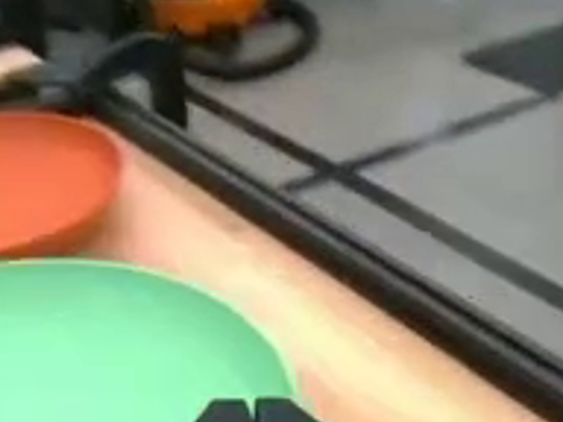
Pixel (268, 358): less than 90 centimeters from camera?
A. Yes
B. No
A
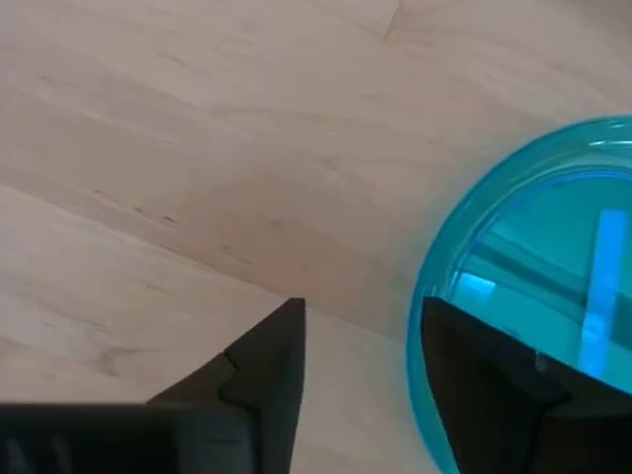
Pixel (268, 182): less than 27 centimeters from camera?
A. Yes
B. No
A
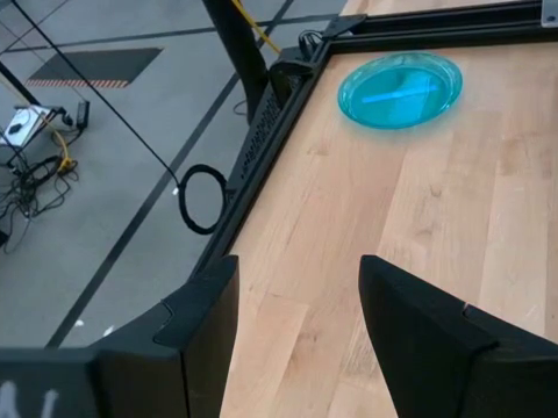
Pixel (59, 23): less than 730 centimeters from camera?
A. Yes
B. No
A
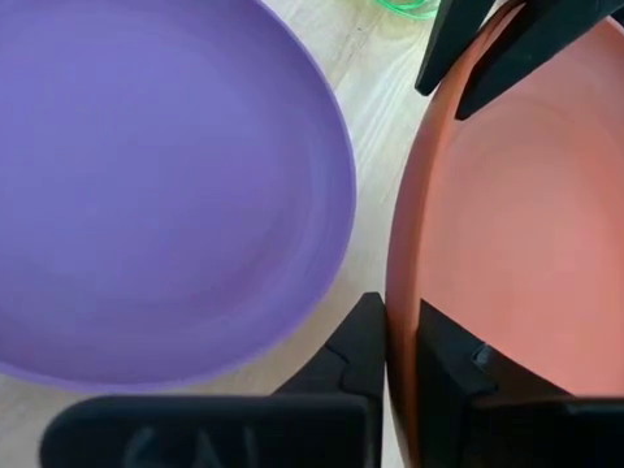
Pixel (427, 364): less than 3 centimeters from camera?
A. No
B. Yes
A
